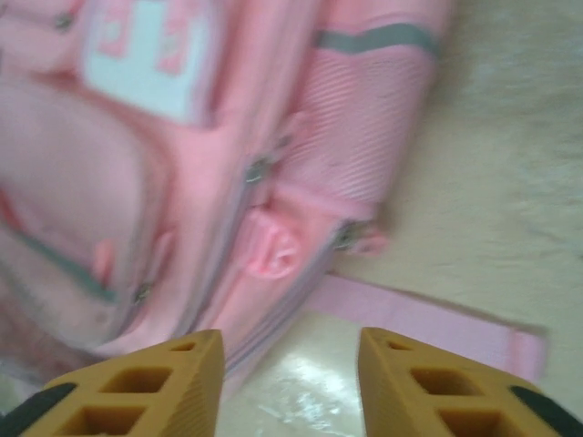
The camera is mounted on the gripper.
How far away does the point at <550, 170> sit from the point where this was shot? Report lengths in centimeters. Around 17.2 cm.
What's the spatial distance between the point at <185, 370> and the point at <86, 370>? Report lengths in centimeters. Straight line: 2.0 cm.
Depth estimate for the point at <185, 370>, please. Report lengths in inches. I'd estimate 2.7 in.
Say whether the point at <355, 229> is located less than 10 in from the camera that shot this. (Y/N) Y
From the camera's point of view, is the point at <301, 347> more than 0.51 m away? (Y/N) N
